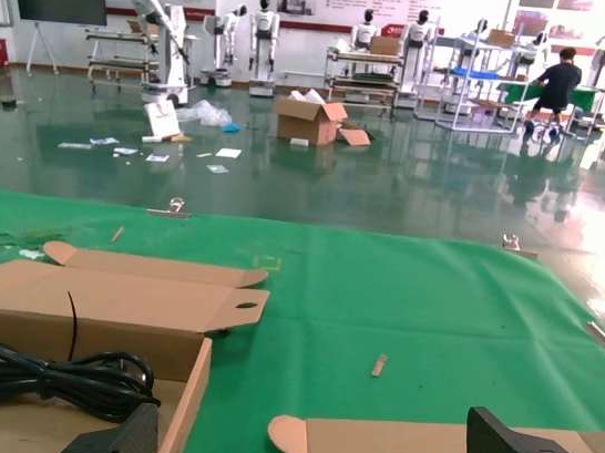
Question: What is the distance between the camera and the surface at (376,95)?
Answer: Around 5.97 m.

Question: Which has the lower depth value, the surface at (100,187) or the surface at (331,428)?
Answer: Pretty sure it's the surface at (331,428).

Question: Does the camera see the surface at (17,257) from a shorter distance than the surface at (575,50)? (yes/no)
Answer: yes

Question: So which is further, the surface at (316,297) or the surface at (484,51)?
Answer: The surface at (484,51) is deeper.

